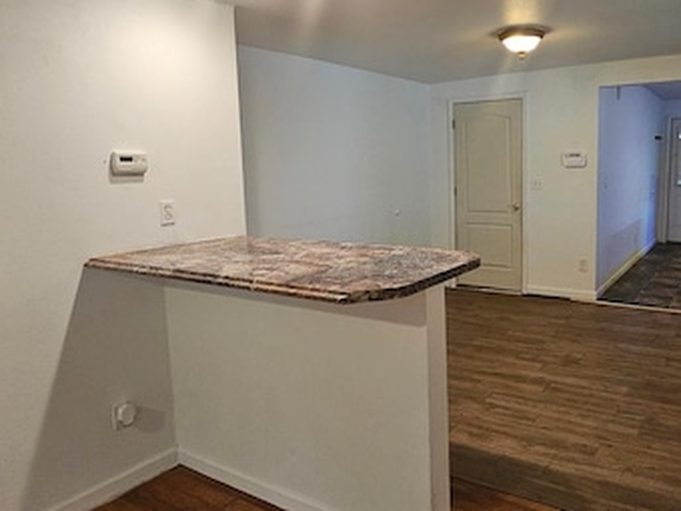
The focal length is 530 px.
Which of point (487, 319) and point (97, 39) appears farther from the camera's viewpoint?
point (487, 319)

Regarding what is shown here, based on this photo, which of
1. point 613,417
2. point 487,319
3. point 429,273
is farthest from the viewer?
point 487,319

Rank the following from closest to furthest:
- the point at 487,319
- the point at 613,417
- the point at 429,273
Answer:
the point at 429,273 → the point at 613,417 → the point at 487,319

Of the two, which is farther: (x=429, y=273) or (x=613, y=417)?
(x=613, y=417)

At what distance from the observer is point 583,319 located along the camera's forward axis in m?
4.26

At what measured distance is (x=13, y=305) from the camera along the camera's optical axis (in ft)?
7.42

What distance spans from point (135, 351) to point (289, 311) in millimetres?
873

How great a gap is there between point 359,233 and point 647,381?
2.69 metres

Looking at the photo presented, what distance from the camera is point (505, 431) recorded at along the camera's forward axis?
2685 millimetres

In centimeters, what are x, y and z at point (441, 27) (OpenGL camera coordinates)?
(64, 142, -312)

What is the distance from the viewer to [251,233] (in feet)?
13.2

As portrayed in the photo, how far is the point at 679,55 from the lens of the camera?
3.76 m

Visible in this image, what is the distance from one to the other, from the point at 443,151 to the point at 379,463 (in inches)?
163

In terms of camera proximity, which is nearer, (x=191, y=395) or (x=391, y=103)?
(x=191, y=395)

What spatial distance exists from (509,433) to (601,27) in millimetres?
2513

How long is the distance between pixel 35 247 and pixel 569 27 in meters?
3.02

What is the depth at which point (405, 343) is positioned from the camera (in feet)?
5.88

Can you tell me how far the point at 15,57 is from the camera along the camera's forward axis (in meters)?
2.16

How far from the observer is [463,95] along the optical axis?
207 inches

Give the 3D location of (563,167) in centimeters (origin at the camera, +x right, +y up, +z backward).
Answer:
(216, 85, -470)

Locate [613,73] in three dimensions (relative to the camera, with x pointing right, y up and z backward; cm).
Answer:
(243, 162, -420)

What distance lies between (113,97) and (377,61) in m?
2.41

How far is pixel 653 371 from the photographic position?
3146 mm
